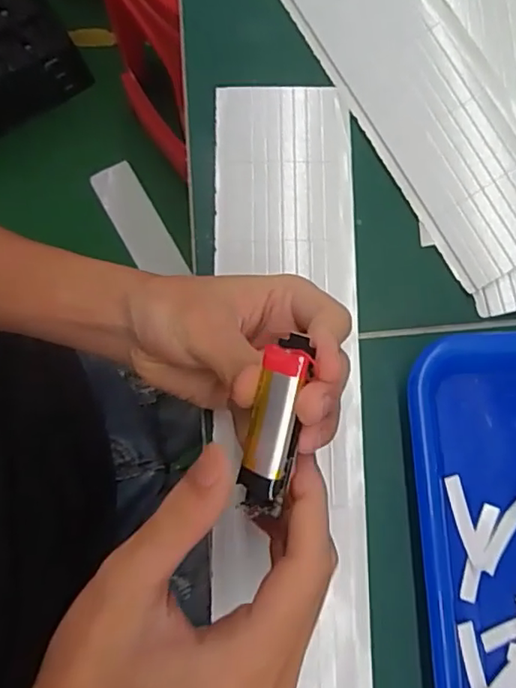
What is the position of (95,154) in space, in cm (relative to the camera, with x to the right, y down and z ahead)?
(-31.6, -38.6, 117.5)

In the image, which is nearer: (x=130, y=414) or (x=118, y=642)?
(x=118, y=642)

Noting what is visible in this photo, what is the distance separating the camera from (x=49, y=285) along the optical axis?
32.5cm

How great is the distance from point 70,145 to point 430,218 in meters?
1.03

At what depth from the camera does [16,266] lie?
33.8 cm

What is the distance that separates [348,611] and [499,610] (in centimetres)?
7.8

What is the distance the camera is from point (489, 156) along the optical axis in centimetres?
31.2

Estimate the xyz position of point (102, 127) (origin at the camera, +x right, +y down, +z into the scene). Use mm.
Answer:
(-305, -444, 1180)

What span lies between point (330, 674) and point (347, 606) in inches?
1.30

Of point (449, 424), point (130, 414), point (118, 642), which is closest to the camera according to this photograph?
point (118, 642)

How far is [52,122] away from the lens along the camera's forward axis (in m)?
1.19

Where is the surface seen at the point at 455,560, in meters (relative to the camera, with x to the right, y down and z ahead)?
(0.105, 0.112, 0.296)

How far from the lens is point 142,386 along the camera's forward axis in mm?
550

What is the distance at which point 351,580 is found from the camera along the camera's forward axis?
0.30 metres

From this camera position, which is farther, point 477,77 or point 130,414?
point 130,414

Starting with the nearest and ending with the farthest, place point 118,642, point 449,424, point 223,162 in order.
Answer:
1. point 118,642
2. point 449,424
3. point 223,162

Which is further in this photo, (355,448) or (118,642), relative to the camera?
(355,448)

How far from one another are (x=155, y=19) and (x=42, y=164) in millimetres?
535

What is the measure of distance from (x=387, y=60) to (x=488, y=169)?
9.0 cm

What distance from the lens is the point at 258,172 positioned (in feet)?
1.11

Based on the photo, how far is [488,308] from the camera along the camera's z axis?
31.9 centimetres

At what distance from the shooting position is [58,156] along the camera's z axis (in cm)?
118.2

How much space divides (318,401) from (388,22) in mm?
252
